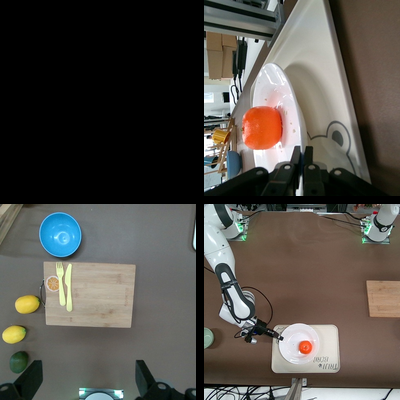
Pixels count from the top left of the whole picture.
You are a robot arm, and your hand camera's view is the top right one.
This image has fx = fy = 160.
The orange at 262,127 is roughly 59 mm across.
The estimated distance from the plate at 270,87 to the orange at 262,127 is 63 mm.
